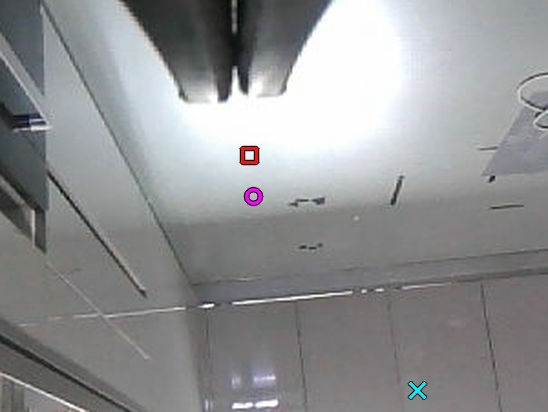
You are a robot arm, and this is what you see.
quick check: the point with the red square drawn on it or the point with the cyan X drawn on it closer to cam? point with the red square drawn on it
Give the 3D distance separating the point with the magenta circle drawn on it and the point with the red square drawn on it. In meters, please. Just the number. 0.30
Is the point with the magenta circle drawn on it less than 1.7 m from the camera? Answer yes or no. no
